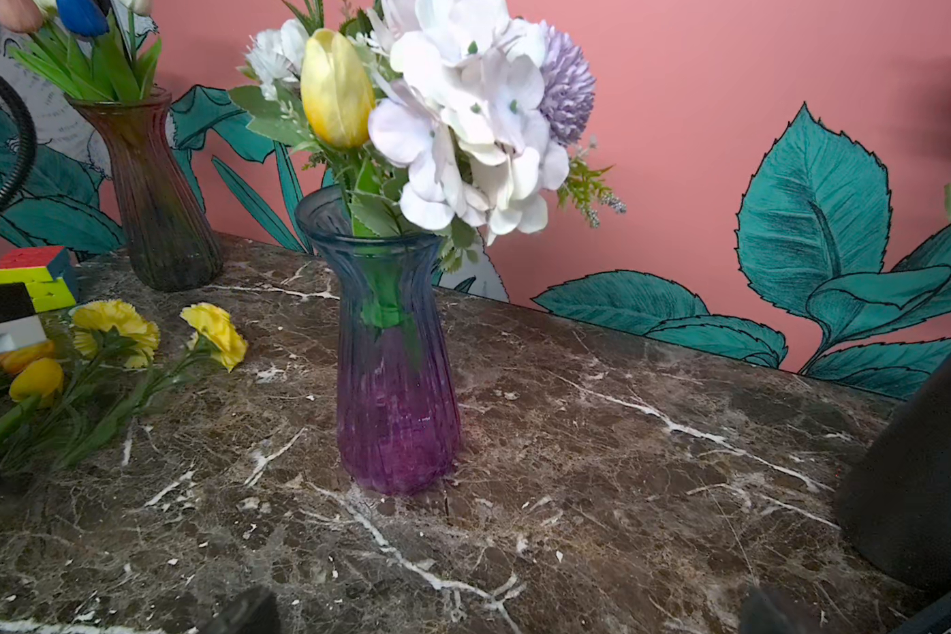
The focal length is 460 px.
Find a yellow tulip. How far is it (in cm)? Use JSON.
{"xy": [337, 90], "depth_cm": 20.2}
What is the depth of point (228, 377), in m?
0.490
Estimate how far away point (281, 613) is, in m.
0.313
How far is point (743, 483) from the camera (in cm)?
42.8
